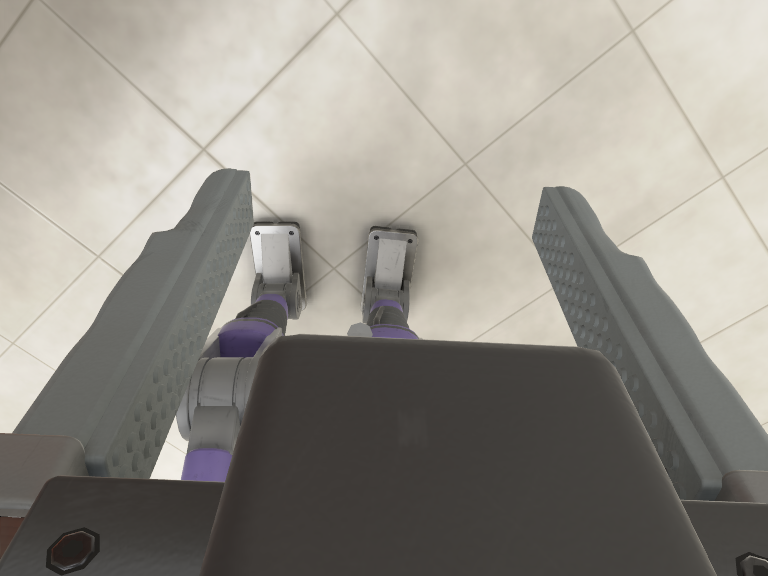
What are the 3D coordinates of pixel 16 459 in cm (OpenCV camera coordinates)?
(-4.6, 2.2, 7.3)

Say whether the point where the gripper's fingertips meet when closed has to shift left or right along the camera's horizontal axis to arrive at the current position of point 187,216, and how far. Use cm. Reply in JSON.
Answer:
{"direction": "left", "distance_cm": 4.9}

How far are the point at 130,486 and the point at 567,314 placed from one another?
10.5cm

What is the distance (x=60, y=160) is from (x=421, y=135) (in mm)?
589

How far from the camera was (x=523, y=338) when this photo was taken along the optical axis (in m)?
1.147

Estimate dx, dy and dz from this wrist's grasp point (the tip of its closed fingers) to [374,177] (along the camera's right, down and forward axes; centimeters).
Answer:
(-1.9, -15.9, 79.9)

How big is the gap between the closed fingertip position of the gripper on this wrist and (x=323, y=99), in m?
0.783

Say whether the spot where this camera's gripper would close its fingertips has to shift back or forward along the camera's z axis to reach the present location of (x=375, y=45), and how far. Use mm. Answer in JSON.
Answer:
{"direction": "forward", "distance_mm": 688}

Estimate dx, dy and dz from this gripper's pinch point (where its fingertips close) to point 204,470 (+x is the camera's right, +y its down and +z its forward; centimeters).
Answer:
(-18.6, 20.9, 42.7)

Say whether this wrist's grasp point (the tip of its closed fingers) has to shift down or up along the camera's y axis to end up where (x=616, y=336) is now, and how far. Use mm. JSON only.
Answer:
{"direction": "down", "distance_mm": 33}

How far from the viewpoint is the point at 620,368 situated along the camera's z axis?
0.107 m

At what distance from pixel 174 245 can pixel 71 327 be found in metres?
1.165

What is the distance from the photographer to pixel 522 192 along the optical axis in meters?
0.979

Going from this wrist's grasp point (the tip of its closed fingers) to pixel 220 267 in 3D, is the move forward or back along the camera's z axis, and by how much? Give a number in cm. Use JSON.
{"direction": "back", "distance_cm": 3.5}

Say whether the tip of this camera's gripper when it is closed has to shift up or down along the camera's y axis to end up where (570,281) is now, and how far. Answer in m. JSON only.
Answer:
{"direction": "down", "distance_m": 0.022}

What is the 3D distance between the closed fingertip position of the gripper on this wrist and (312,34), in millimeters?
769

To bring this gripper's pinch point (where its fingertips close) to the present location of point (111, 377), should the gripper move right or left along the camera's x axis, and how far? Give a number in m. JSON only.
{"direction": "left", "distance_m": 0.045}

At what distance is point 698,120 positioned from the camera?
91.1 centimetres

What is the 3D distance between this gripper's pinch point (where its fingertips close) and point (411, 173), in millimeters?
813

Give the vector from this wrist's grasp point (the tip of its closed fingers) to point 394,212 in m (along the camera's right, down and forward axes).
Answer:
(0.015, -0.106, 0.834)
